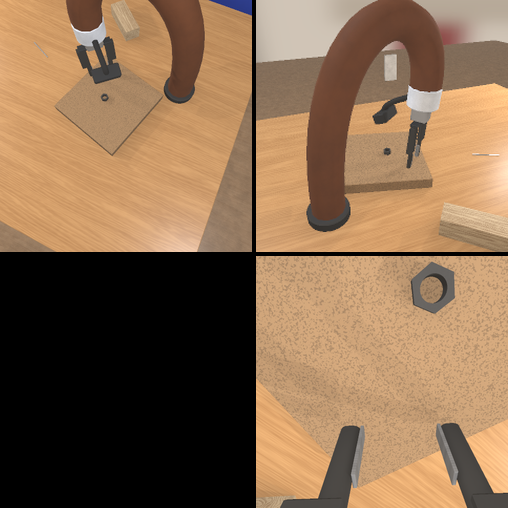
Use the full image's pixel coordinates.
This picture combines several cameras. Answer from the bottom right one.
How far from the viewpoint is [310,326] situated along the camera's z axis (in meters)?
0.110

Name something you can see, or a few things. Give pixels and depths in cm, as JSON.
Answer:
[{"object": "nut", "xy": [446, 283], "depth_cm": 8.8}, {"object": "box", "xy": [394, 349], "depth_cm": 11.0}]

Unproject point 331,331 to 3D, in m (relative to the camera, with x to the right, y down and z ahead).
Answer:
(-0.028, -0.029, 0.110)

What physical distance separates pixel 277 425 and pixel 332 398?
0.261 feet

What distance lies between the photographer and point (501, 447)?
0.160 metres

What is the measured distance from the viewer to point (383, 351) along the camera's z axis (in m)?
0.111

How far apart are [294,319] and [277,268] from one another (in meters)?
0.025

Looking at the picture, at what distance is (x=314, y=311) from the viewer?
10.7 centimetres

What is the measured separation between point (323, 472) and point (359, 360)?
0.432 feet

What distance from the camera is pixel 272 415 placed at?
168mm

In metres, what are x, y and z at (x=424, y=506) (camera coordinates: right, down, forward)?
(0.044, 0.128, 0.194)

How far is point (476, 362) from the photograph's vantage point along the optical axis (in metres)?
0.109

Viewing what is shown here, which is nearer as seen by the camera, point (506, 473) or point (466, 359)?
point (466, 359)

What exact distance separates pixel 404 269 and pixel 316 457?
170 millimetres

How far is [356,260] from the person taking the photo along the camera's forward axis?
9.6 centimetres

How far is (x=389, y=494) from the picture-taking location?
0.191m
